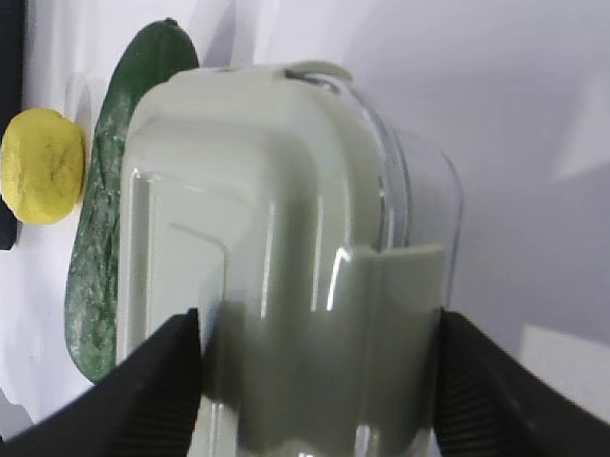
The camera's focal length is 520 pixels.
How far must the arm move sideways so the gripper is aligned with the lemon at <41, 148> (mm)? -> 152 mm to the left.
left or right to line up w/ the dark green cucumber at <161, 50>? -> Left.
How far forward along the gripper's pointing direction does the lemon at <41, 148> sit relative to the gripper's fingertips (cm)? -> 19.9 cm.
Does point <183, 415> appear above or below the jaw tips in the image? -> Below.
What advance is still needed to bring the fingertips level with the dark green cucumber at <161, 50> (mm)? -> 107 mm.
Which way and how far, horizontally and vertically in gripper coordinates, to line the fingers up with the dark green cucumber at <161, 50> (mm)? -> 54 mm to the left, 55 mm up.
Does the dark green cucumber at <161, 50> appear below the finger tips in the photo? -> No.
